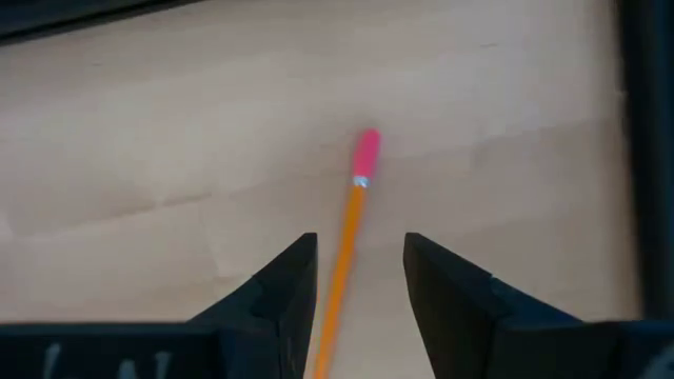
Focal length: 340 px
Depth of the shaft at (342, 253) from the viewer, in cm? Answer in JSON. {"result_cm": 19.4}
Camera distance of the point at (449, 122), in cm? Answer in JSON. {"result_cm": 18.1}
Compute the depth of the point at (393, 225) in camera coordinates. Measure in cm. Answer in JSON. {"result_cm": 19.1}
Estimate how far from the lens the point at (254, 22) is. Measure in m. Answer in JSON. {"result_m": 0.178}
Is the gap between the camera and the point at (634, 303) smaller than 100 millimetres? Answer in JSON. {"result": false}
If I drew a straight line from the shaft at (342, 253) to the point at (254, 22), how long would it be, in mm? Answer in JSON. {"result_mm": 133}
